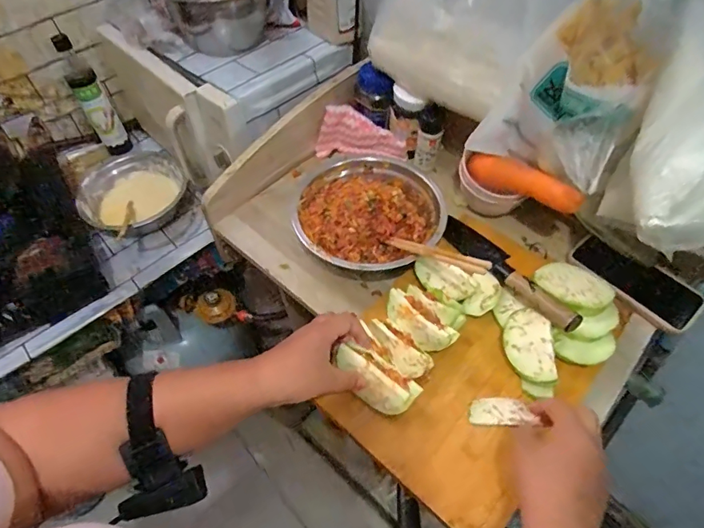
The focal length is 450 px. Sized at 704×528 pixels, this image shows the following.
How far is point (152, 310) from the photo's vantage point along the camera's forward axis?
3.081 ft

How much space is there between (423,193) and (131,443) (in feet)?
1.583

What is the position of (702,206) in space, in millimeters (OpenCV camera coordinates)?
(315, -52, 403)

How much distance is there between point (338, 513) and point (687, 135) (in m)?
1.320

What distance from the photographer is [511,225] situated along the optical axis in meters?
0.672

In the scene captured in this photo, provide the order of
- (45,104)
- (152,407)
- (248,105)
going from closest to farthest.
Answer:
(152,407), (248,105), (45,104)

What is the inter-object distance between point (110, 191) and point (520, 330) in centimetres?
84.2

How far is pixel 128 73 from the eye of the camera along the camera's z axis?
3.316ft

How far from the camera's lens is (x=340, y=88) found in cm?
75.4

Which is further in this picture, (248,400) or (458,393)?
(458,393)

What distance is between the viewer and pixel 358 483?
4.436 ft

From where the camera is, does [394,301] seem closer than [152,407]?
No

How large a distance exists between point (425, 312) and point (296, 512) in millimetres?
1112

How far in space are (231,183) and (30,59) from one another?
1.898ft

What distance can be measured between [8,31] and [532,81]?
3.081 ft

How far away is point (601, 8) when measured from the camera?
45.2 centimetres

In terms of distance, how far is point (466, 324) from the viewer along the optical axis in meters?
0.556

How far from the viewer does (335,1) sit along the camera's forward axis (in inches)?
30.54

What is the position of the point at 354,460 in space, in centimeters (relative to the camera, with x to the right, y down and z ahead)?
(0.6, 60.2, 137.3)

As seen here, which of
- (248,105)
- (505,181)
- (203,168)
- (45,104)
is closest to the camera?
(505,181)

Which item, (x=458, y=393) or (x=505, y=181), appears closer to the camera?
(x=458, y=393)

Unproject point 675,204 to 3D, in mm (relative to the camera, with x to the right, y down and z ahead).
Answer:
(297, -55, 411)

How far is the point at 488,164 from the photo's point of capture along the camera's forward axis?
63.3 cm
